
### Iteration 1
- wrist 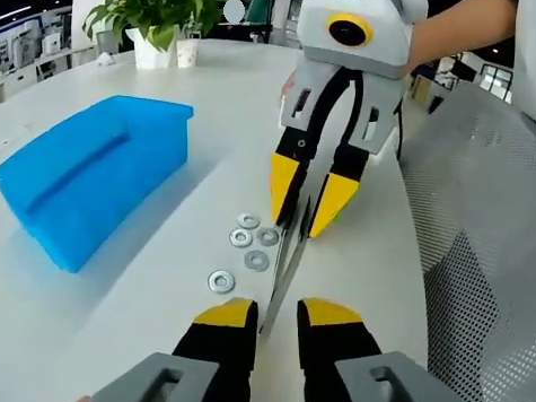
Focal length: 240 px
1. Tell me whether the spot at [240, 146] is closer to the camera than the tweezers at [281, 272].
No.

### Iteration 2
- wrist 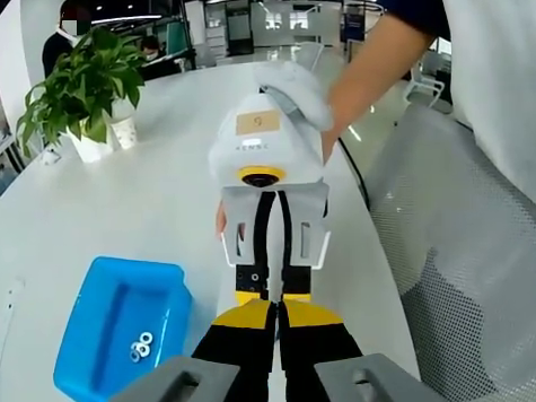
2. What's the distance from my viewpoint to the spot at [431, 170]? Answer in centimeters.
24.5
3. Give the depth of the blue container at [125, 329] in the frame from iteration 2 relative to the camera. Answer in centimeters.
20.4
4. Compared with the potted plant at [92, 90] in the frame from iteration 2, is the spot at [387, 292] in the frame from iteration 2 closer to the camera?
Yes.
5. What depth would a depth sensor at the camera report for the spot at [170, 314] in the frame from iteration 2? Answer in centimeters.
18.5
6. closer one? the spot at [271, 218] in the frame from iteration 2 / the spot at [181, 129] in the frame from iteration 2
spot at [271, 218] in the frame from iteration 2
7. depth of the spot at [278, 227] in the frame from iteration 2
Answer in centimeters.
31.5
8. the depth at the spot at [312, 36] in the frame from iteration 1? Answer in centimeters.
12.5
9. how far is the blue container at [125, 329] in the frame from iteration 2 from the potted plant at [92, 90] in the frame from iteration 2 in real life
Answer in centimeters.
48.6
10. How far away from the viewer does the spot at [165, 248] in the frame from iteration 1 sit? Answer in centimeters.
14.5
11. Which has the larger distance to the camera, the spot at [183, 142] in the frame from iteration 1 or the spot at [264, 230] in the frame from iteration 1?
spot at [183, 142] in the frame from iteration 1
